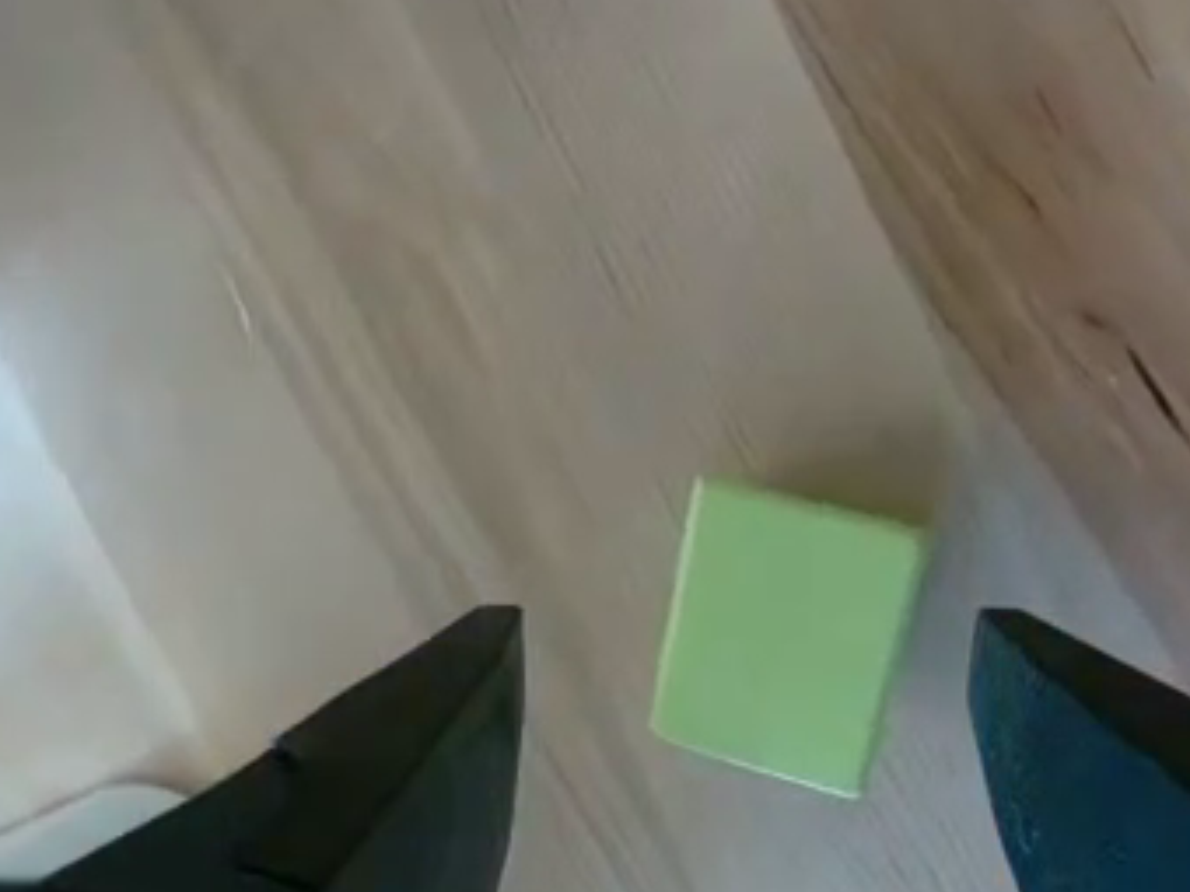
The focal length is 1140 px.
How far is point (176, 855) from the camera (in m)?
0.061
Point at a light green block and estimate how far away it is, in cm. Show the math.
Position in the image: (785, 634)
Opposite edges: (669, 608), (893, 664)
Span in the image = sqrt((893 - 669)^2 + (664 - 608)^2) = 231 px
Physical span ≈ 2.9 cm
Depth = focal length * physical span / span in the image = 1140 * 2.9 / 231 = 14.3 cm
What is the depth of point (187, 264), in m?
0.172
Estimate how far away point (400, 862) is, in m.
0.068
